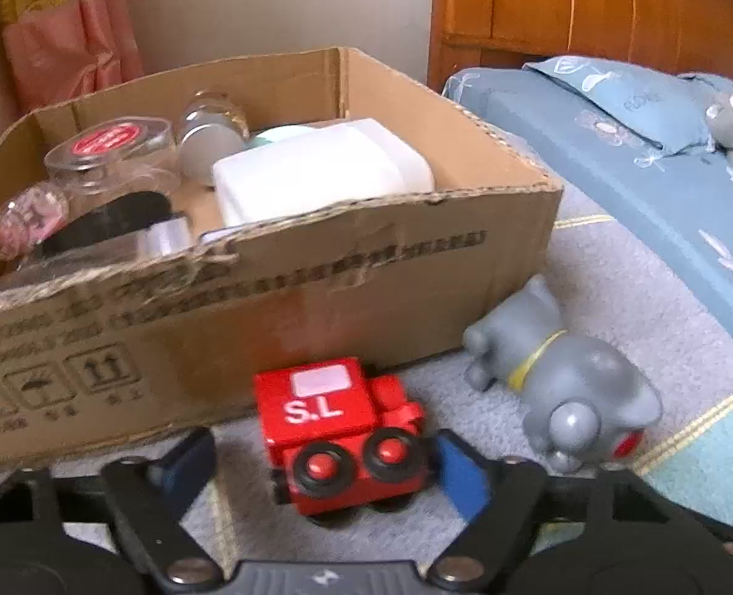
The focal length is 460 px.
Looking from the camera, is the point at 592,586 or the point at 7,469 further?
the point at 7,469

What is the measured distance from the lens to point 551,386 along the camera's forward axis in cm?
13.2

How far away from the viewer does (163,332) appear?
12.1 cm

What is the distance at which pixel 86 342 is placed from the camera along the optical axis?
4.41 inches

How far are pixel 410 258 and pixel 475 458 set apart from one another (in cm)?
6.2

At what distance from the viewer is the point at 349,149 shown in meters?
0.195

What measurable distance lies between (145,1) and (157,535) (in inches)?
43.37

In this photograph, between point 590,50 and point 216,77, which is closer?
point 216,77

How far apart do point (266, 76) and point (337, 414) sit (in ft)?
0.896

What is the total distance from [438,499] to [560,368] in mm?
60

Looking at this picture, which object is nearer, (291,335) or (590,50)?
(291,335)

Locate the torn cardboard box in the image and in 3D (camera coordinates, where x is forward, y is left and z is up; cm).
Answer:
(220, 309), at (12.4, 4.1, -0.3)

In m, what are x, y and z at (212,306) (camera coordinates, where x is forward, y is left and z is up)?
(0.123, 0.043, -0.002)

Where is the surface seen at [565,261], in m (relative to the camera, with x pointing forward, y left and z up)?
(0.246, -0.116, 0.022)

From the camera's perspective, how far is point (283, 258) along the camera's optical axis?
0.399 ft

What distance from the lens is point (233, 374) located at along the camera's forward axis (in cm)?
14.4

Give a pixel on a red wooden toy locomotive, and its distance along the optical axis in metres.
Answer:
(340,438), 0.131 metres

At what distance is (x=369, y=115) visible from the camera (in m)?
0.302

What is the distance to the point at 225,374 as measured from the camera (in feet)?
0.468
